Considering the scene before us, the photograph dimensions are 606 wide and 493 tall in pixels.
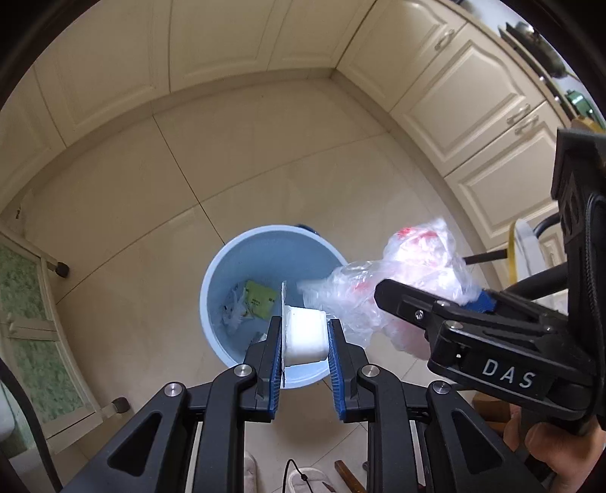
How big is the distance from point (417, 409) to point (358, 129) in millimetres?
1184

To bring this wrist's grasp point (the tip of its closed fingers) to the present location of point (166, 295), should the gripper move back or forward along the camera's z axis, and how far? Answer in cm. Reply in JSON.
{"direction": "forward", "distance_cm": 44.8}

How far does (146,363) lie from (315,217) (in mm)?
682

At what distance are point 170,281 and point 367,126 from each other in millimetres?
1081

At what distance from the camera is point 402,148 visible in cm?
107.5

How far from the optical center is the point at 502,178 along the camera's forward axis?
760mm

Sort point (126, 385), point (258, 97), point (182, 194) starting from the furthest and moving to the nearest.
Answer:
point (258, 97) → point (182, 194) → point (126, 385)

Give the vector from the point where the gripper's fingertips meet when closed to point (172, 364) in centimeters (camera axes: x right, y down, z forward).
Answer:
(-35.0, 22.0, 40.6)

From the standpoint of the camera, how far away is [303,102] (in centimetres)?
94.0

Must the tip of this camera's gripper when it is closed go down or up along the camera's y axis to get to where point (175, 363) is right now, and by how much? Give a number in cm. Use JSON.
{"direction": "down", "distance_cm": 21.8}

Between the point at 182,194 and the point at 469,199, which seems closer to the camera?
the point at 182,194

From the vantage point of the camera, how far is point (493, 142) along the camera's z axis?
0.700 m

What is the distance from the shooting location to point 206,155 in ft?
2.368

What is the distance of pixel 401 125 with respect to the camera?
1.045m

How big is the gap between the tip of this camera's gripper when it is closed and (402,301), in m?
0.061

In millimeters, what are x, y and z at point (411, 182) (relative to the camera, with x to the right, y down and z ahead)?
(487, -394, 1013)

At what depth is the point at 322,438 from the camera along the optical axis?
1.920 feet

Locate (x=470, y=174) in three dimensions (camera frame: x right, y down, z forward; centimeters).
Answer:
(77.6, -43.8, 90.3)

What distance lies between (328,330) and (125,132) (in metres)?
1.015

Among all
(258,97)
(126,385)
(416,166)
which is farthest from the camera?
(416,166)

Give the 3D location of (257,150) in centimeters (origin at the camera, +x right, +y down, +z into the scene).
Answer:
(-17.3, -41.5, 79.2)

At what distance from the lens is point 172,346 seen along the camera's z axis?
0.550 m

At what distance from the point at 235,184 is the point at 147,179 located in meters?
0.304

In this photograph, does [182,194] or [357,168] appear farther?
[357,168]

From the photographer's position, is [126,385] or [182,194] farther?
[182,194]

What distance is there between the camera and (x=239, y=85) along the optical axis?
81.2 centimetres

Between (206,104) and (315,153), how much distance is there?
1.664ft
